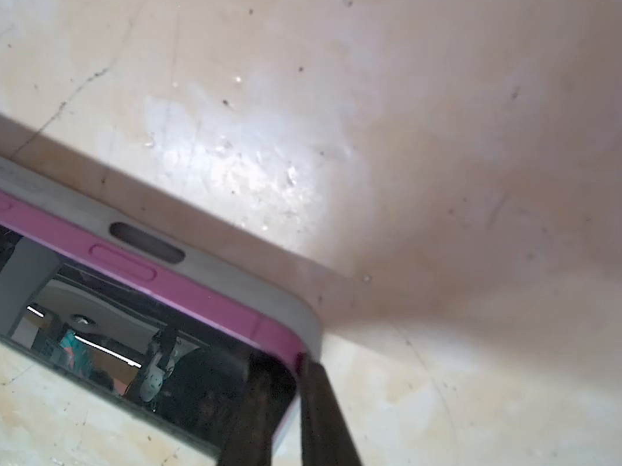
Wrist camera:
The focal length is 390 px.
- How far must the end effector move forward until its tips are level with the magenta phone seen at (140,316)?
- About 0.5 inches.
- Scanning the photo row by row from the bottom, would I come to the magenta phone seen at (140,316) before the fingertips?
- No.
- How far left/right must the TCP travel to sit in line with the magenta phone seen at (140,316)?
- Best guess: 1.4 inches left.
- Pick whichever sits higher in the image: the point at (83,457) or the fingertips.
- In the image, the fingertips appear higher than the point at (83,457).
